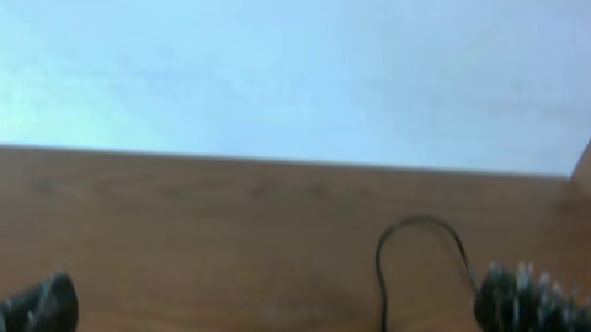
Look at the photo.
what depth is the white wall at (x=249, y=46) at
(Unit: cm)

Approximately 59.3 centimetres.

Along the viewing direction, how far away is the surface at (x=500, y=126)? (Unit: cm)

Approximately 69.5 centimetres.

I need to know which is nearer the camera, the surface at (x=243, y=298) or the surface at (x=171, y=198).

The surface at (x=243, y=298).

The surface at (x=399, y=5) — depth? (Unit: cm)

Approximately 58.0 centimetres.

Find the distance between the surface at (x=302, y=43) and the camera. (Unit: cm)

Approximately 59.8 centimetres.

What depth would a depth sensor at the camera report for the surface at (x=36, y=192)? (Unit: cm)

Approximately 56.2 centimetres.

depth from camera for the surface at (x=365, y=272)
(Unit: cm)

Approximately 50.5 centimetres.

